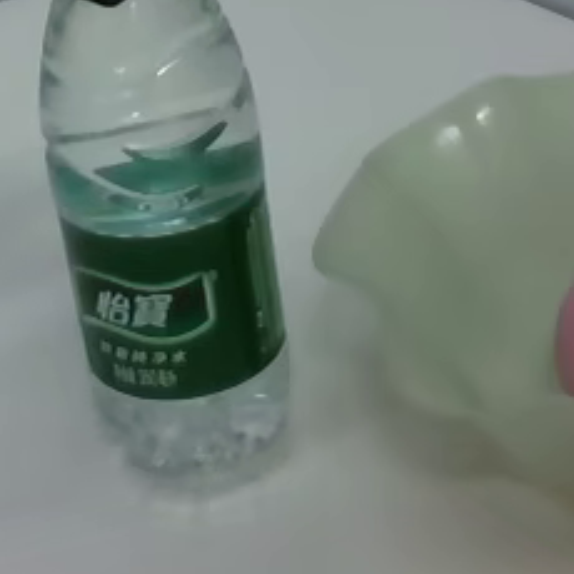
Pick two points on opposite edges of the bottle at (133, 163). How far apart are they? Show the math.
Real size ≈ 5.7 cm
Endpoints: (52, 175), (259, 146)
Size in pixels = √((259 - 52)² + (175 - 146)²) = 209 px
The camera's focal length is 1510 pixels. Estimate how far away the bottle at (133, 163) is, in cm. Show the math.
Depth = focal length × real size / size in pixels = 1510 × 5.7 / 209 = 41.2 cm
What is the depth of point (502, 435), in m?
0.39
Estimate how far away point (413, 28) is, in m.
0.72
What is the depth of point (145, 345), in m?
0.42
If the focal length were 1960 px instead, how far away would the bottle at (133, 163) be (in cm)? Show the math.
Depth = focal length × real size / size in pixels = 1960 × 5.7 / 209 = 53.5 cm
